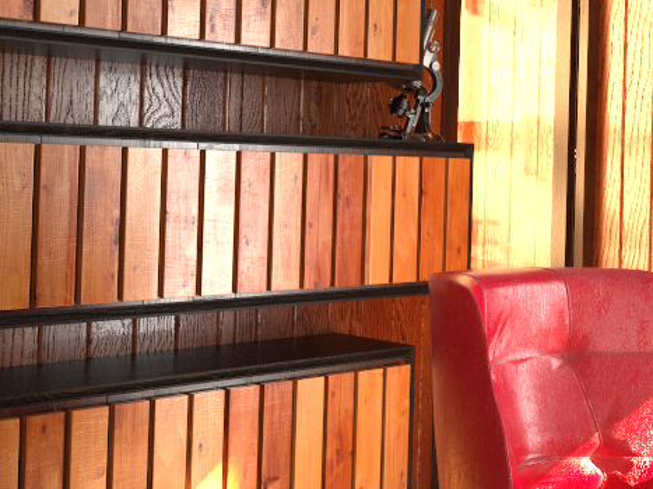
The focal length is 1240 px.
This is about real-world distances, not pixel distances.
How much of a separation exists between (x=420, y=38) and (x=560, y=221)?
125 cm

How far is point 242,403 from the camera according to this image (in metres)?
2.76

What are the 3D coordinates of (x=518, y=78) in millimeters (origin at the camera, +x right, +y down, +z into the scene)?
(656, -567, 4192)

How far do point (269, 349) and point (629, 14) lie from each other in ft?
5.78

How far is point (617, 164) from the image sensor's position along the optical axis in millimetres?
4001

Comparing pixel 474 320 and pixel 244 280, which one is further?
pixel 244 280

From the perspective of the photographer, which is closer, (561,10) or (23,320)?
(23,320)

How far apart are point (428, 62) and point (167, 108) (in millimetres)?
713

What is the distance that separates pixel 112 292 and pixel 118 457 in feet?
1.08

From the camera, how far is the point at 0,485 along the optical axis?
7.87ft

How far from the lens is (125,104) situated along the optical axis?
288 cm

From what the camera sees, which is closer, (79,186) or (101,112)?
(79,186)

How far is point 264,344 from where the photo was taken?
3116 millimetres

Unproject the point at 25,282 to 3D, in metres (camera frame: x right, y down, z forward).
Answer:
(-0.56, 0.07, 2.40)

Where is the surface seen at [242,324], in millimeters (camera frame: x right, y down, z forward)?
(-206, 198, 3147)

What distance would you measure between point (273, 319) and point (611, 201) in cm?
138

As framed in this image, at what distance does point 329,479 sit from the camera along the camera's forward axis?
2.94 m

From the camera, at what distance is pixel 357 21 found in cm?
290

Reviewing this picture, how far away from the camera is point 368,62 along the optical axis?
9.76ft

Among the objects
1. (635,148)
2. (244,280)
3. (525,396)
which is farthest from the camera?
(635,148)

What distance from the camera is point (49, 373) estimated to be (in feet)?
8.73

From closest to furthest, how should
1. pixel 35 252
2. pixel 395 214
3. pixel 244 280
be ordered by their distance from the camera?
pixel 35 252, pixel 244 280, pixel 395 214

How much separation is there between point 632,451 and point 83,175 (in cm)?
117
